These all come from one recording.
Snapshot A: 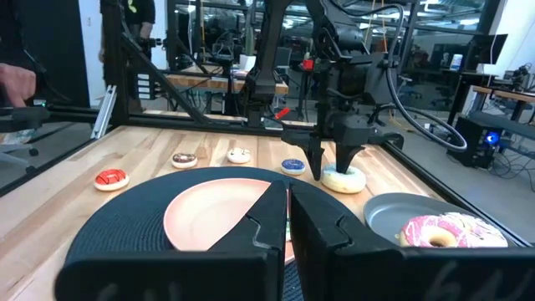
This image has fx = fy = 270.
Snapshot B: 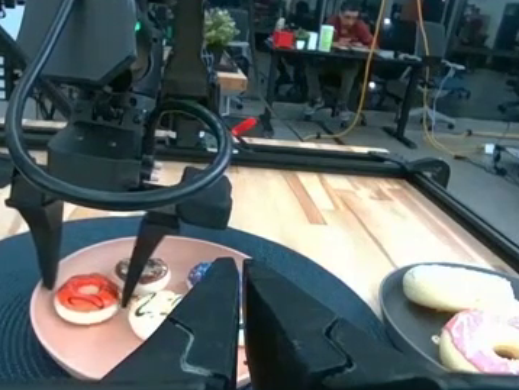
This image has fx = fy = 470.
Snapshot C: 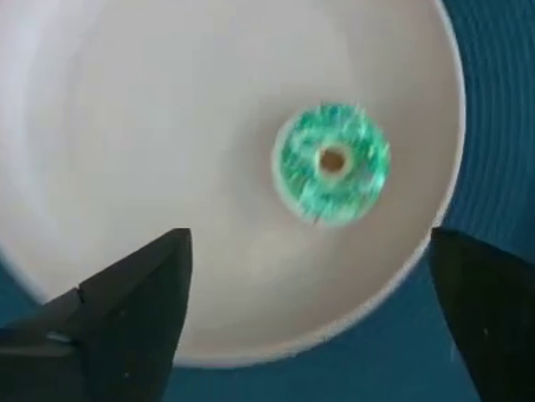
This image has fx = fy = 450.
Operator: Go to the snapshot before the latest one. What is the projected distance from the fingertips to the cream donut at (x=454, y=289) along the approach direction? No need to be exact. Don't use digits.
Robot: twenty-four centimetres
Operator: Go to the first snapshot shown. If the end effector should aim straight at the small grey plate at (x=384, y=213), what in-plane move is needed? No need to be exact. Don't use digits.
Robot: right eighteen centimetres; down nineteen centimetres
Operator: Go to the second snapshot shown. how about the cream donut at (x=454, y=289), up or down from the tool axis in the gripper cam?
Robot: down
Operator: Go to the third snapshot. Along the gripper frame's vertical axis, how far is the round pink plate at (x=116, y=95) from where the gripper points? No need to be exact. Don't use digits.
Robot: up two centimetres
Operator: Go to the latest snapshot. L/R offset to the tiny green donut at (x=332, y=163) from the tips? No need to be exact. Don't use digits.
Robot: right one centimetre
